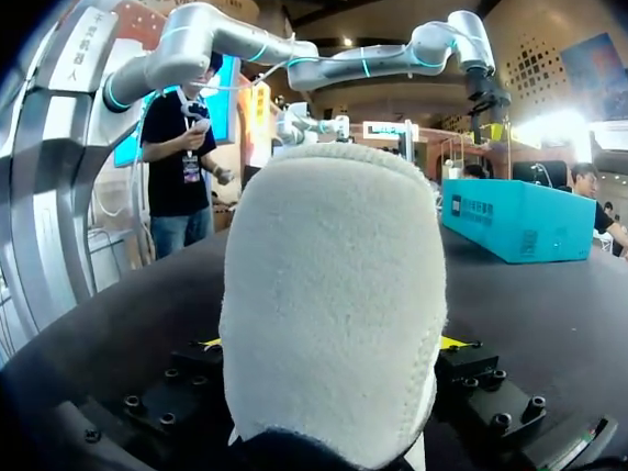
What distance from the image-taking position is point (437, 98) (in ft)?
15.15

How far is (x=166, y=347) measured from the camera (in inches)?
5.88

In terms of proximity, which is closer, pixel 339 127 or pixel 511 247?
pixel 511 247

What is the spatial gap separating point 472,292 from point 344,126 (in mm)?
1619

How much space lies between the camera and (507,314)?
16.0cm

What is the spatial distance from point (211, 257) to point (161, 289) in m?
0.14

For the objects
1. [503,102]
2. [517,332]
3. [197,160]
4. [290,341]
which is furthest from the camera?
[197,160]

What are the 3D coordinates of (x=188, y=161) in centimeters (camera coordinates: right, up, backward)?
(-62.3, 36.4, -97.8)

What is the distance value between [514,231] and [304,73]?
668 millimetres

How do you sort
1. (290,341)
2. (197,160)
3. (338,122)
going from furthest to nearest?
(338,122) → (197,160) → (290,341)

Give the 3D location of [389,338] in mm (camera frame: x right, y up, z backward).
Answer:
(15, -21, -42)

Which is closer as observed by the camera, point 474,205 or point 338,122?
point 474,205

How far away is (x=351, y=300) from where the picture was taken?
0.04 meters

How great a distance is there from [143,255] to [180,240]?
1069mm

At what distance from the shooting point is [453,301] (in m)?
0.20

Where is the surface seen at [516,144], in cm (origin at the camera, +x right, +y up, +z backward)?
(494.9, 240.9, -375.9)

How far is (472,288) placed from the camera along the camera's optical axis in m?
0.23

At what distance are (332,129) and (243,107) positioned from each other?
140.09 inches

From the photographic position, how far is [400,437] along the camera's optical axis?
0.04 m

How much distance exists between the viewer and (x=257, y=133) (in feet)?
14.84

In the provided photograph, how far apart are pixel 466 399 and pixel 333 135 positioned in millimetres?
1736

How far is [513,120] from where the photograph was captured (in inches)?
142.34

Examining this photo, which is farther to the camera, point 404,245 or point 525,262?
point 525,262
